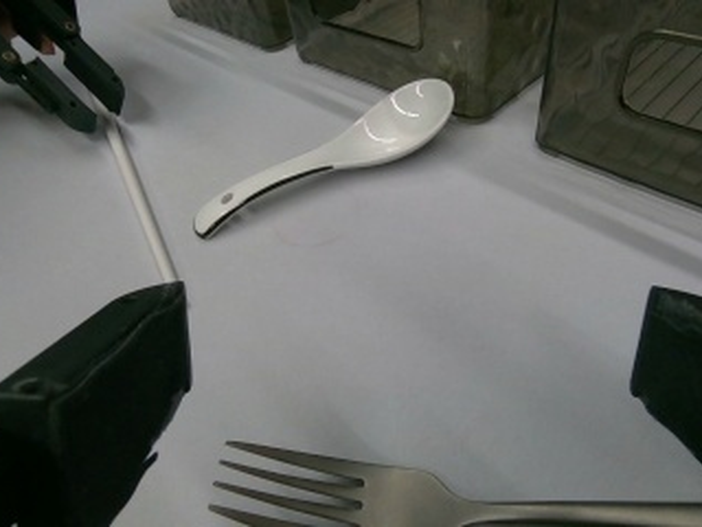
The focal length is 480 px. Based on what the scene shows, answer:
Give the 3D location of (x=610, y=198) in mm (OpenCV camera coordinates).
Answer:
(107, -27, 193)

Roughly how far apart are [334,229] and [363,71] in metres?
0.12

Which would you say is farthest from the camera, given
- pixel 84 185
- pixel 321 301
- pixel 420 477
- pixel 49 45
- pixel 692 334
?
pixel 49 45

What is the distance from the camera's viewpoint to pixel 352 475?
0.14 m

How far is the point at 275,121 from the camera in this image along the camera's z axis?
0.27m

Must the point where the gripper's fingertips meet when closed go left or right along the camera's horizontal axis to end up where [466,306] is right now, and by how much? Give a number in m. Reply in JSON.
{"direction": "right", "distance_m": 0.030}

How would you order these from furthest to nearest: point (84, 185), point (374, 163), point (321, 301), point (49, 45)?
1. point (49, 45)
2. point (84, 185)
3. point (374, 163)
4. point (321, 301)

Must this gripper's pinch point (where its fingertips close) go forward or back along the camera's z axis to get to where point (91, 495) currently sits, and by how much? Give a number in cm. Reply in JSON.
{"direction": "back", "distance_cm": 5.3}

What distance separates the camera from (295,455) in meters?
0.14

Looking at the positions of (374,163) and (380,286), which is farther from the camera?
(374,163)

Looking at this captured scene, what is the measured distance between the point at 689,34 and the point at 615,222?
6.8cm

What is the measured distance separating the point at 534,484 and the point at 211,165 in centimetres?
21.1

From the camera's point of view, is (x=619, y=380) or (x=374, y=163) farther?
(x=374, y=163)

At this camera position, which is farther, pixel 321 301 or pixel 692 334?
pixel 321 301

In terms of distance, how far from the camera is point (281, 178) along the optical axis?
0.22 metres

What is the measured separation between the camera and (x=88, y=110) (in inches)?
10.68

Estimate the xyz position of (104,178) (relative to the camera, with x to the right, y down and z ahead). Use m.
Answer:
(-0.137, -0.047, 0.266)

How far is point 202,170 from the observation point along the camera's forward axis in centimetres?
25.5

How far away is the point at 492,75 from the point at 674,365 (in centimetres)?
18.2

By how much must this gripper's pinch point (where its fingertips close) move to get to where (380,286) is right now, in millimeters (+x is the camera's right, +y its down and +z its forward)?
(0, 2, 72)

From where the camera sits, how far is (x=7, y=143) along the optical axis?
0.31 metres

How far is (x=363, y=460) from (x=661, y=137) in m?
0.16

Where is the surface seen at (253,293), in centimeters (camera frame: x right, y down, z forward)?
(-3.9, 1.2, 19.3)

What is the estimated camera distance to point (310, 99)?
0.28 meters

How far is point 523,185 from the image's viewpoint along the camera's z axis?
8.14 inches

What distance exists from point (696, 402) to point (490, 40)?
183mm

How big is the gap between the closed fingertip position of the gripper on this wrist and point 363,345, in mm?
61
